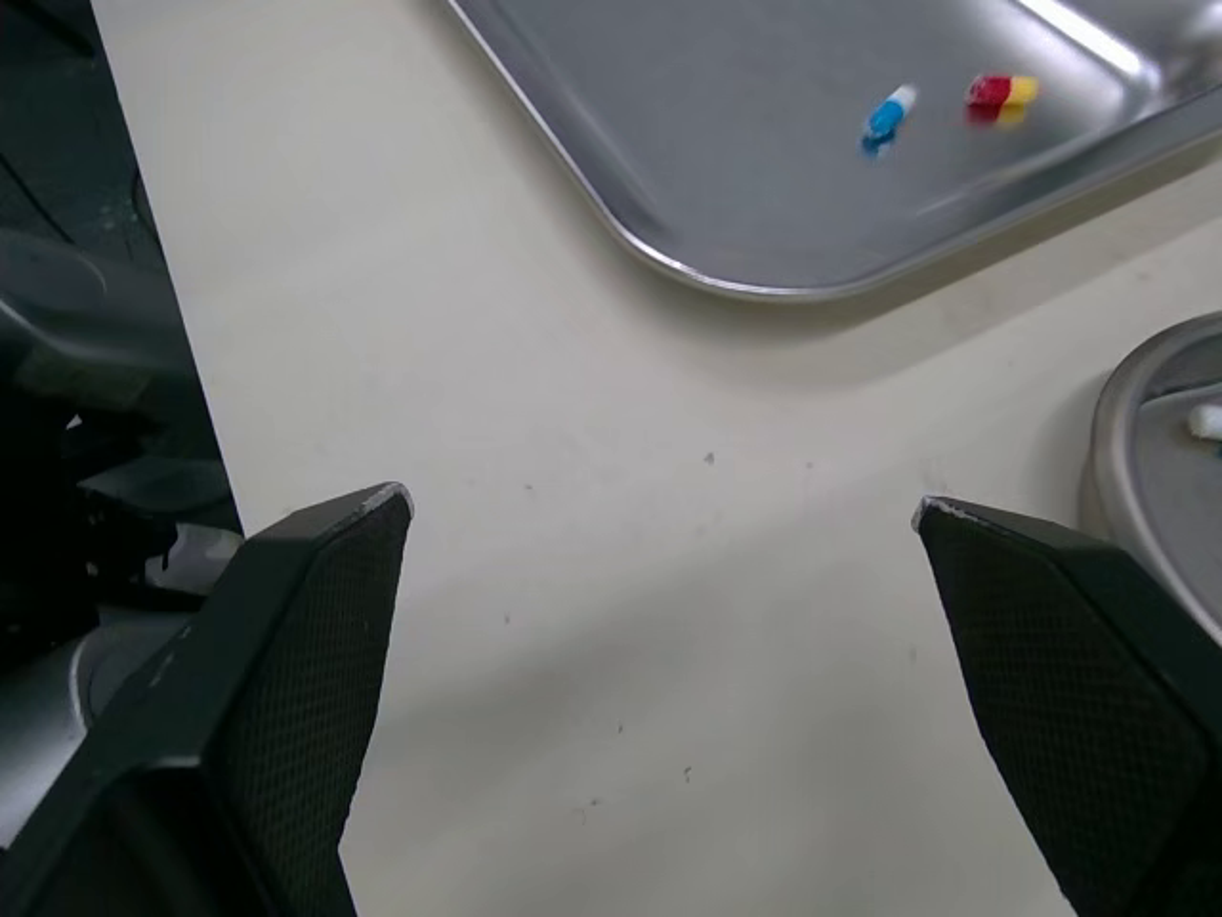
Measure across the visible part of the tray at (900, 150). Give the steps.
Actual size ≈ 15.3 cm
Endpoints: (558, 150), (1175, 150)
Size in pixels = 1175 - 558 = 617 px
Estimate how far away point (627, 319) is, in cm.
18.9
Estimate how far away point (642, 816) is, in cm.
13.1
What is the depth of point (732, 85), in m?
0.23
